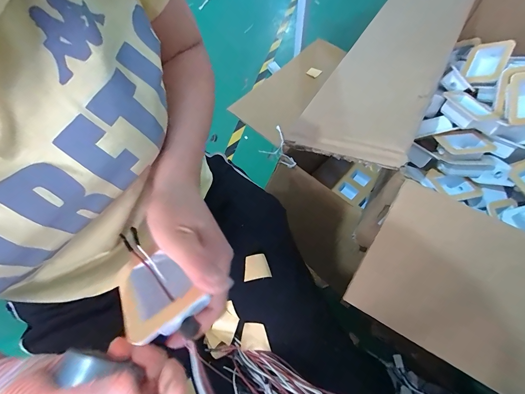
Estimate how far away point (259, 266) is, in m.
0.35
